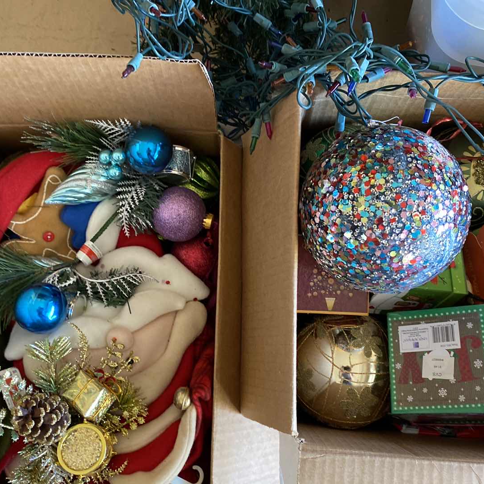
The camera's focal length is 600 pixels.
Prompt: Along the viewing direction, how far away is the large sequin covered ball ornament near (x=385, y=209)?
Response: 0.466 metres

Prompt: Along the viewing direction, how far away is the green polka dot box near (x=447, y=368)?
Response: 0.554 metres

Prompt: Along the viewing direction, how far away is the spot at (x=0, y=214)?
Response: 0.668 metres

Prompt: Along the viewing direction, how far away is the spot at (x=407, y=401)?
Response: 0.564 metres

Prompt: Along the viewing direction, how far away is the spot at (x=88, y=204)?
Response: 0.680 metres

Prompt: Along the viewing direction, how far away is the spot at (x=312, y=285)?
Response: 0.574 metres

